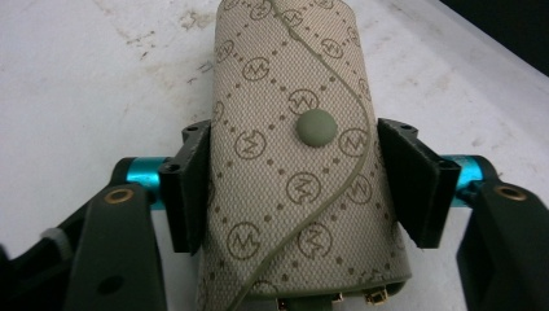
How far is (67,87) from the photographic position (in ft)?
0.395

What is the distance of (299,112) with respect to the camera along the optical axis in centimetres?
7.6

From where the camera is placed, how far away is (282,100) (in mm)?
77

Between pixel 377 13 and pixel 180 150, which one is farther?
pixel 377 13

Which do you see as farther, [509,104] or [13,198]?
[509,104]

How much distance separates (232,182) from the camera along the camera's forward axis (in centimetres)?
7.2

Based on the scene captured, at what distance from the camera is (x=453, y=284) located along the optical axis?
9.2 cm

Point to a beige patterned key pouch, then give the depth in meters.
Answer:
[294, 161], 0.071 meters

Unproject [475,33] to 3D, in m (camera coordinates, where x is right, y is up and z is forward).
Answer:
(0.100, 0.061, 0.138)

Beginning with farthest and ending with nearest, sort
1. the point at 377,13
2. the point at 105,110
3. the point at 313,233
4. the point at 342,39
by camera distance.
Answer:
the point at 377,13
the point at 105,110
the point at 342,39
the point at 313,233

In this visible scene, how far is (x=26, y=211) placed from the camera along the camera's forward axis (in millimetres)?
99

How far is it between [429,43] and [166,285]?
15.3 cm

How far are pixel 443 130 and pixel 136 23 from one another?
0.148 metres

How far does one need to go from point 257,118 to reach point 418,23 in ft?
0.375

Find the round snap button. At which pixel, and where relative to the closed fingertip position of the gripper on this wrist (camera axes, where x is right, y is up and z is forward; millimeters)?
(315, 127), offset (2, 15, -41)

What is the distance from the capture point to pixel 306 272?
6.3 cm

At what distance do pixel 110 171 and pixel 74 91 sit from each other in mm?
44

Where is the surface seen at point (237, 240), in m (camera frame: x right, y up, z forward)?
(-0.008, -0.020, 0.067)

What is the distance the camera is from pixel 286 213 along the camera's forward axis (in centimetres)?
6.7
